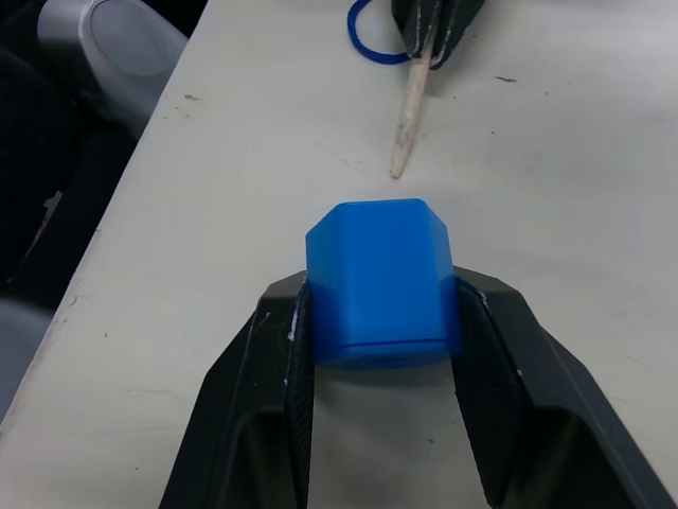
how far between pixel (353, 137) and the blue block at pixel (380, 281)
Roughly 5.5 cm
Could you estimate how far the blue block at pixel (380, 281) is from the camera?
Roughly 7.8 cm
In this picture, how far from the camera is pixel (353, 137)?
Roughly 11.8 cm
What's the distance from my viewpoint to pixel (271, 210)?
Roughly 11.0 cm
